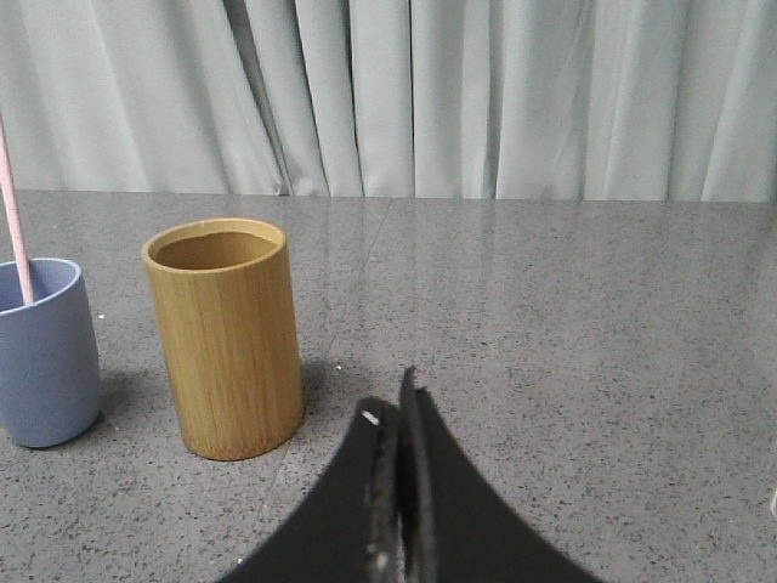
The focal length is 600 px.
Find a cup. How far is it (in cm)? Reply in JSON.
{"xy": [220, 278], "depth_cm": 31.8}
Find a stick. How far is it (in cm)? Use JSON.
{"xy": [22, 254], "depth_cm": 38.1}
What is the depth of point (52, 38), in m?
0.809
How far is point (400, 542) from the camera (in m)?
0.108
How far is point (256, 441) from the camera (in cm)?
36.8
